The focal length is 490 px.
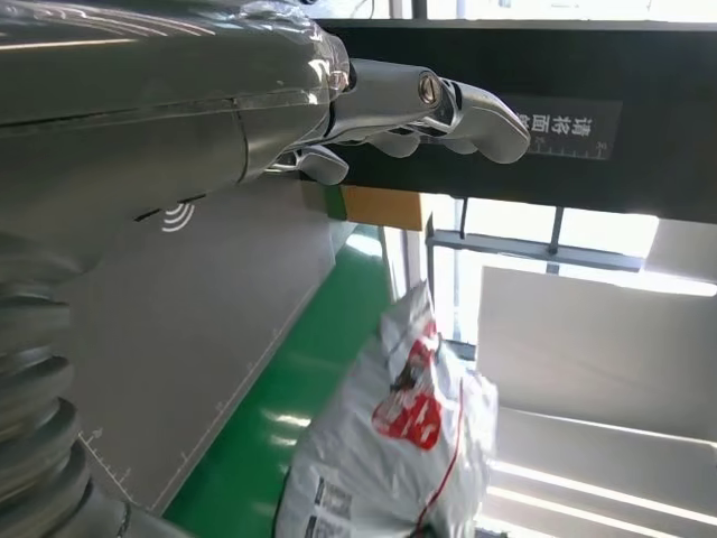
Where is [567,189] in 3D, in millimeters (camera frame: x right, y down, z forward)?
(165, -62, 369)

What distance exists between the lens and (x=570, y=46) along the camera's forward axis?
0.319 m

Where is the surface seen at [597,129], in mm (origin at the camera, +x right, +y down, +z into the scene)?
(174, -101, 337)

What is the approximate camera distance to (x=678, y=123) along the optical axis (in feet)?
1.030

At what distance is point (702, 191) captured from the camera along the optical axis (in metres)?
0.327

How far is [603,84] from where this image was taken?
1.057 ft

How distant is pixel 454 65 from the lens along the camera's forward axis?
0.360m

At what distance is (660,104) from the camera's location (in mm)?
313

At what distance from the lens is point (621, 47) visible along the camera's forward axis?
30.7 centimetres

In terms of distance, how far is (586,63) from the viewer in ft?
1.051

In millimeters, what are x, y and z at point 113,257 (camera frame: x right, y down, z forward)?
(-142, -7, 296)

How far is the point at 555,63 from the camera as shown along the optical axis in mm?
329
